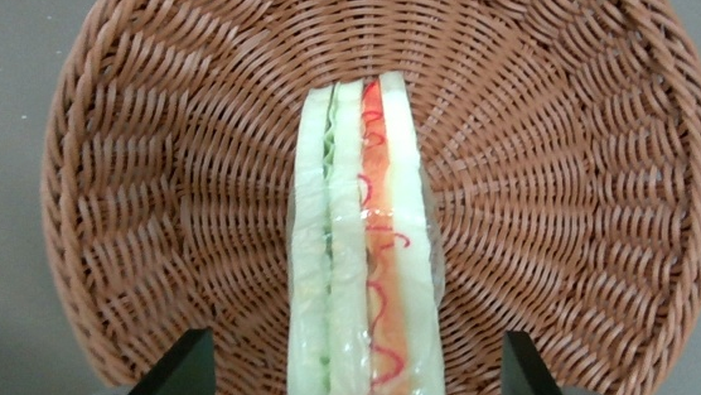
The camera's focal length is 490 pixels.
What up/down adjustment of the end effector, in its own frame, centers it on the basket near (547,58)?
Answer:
up 9.9 centimeters
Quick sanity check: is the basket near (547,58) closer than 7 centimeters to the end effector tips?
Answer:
no
